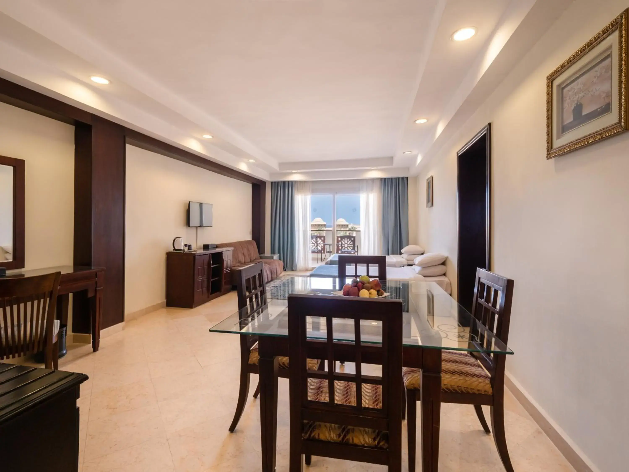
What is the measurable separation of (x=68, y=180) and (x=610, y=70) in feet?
13.8

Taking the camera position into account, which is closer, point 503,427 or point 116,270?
point 503,427

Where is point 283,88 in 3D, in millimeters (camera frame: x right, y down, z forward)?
(-325, -1539, 3102)

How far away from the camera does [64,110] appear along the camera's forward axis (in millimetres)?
2752

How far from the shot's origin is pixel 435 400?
1.27m

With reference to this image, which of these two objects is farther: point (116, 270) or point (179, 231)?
point (179, 231)

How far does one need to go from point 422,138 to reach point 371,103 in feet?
4.45

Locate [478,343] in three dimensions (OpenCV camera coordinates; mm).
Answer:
(700, 459, 1268)

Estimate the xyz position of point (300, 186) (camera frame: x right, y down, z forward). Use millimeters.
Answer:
(-366, -1268, 7570)

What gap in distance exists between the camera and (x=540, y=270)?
1.86 m

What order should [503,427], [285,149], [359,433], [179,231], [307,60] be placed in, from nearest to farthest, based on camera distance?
[359,433]
[503,427]
[307,60]
[179,231]
[285,149]

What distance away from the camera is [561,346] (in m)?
1.64

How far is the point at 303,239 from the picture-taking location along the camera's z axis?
7668 mm

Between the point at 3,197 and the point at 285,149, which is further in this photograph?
the point at 285,149

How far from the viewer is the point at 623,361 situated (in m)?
1.23

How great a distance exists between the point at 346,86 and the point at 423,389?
9.32ft

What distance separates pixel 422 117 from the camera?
141 inches

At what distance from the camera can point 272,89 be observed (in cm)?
312

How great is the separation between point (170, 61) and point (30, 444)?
2.84 meters

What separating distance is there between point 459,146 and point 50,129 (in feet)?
14.4

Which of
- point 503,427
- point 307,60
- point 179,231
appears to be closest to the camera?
point 503,427

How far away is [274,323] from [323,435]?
0.56 m

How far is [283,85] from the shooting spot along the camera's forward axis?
3033 mm
